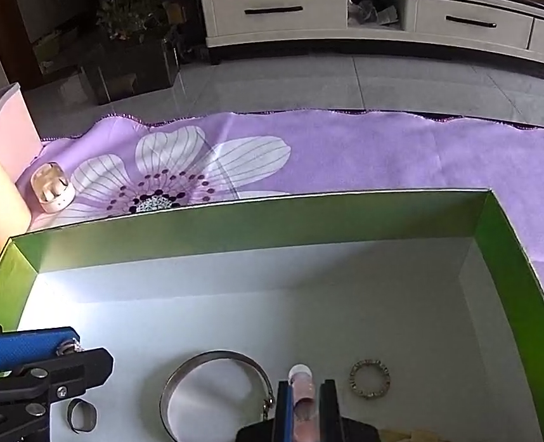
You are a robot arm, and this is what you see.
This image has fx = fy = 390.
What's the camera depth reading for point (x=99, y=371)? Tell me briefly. 15.9 cm.
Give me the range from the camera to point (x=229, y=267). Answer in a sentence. It's about 22.0 cm away.
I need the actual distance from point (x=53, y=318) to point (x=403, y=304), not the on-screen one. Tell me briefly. Roughly 22.8 cm in a straight line.
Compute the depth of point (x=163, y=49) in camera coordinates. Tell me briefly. Roughly 145.0 cm.
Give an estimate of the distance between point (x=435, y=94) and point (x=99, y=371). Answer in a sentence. The distance is about 148.3 cm.
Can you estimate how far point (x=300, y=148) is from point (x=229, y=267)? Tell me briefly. Looks like 16.4 cm.
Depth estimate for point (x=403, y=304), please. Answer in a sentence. Its depth is about 21.6 cm.
